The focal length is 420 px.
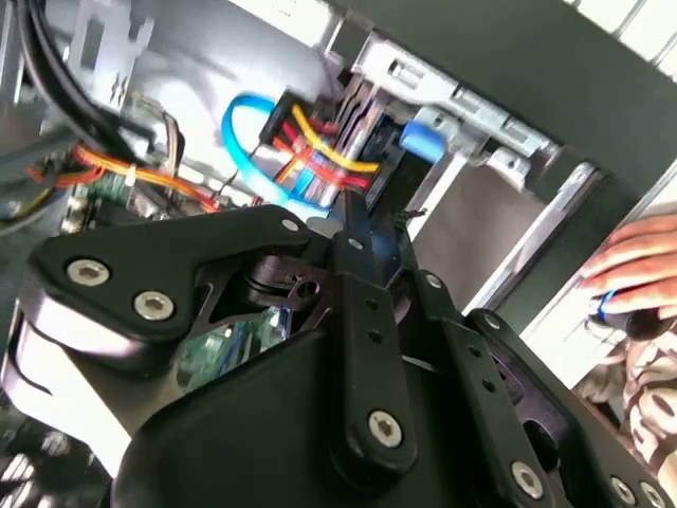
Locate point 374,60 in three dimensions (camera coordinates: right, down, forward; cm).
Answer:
(1.2, -6.3, 13.7)

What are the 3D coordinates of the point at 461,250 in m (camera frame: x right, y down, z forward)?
(0.077, -0.001, 0.260)

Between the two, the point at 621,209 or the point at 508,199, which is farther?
the point at 508,199

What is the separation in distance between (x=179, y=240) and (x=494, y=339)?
8.3cm

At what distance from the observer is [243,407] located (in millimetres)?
64

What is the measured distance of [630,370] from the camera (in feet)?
2.050

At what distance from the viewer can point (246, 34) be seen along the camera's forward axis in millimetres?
280

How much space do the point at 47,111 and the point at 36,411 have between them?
21.4 cm

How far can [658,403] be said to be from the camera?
562 millimetres

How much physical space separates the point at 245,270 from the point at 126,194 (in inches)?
10.05

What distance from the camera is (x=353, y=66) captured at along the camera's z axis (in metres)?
0.138

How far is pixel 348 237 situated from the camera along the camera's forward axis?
0.386ft

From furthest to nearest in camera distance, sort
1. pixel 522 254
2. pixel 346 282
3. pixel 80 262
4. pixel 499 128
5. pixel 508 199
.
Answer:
pixel 508 199, pixel 522 254, pixel 499 128, pixel 346 282, pixel 80 262

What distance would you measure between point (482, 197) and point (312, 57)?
151mm

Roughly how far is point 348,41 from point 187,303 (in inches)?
4.04

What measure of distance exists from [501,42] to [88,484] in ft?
1.291

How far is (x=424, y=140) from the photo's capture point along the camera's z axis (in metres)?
0.158

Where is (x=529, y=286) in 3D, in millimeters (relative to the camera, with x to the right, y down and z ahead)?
(81, 15, 176)

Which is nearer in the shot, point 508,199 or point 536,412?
point 536,412

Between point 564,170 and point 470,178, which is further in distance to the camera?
point 470,178

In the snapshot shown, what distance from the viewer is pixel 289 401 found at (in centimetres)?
6.9

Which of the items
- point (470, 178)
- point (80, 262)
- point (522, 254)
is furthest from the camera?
point (470, 178)

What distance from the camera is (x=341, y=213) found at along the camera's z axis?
0.443ft
